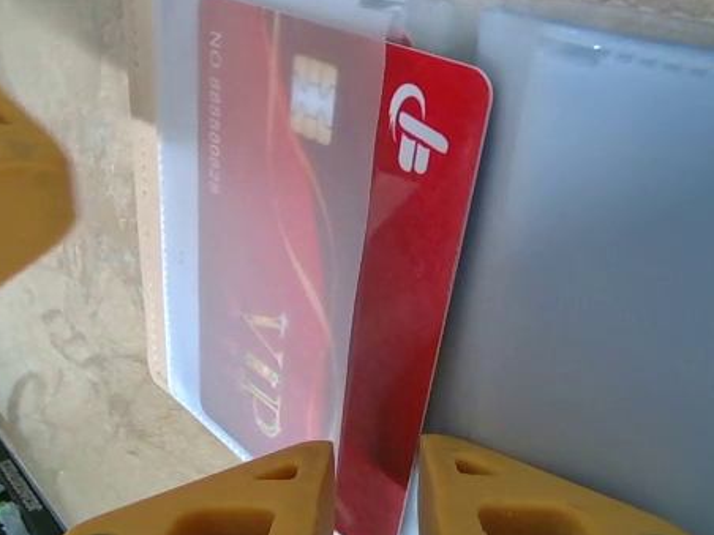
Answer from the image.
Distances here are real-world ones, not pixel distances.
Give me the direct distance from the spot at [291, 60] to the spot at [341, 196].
0.8 in
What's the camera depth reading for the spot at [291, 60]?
3.6 in
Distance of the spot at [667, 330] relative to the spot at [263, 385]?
3.1 in
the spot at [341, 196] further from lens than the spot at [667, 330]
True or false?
True
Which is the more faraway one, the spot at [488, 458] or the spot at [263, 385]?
The spot at [263, 385]
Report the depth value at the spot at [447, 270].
3.2 in
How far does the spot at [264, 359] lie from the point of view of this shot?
4.6 in
